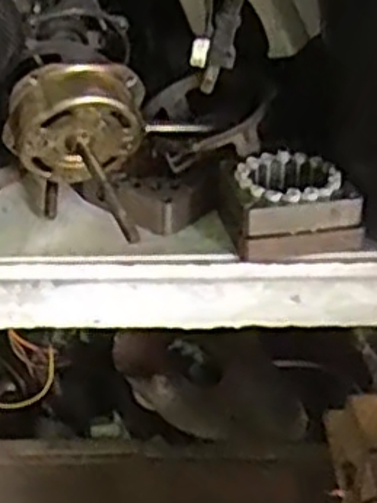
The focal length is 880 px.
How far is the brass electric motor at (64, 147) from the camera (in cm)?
49.8
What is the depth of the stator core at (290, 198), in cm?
51.2
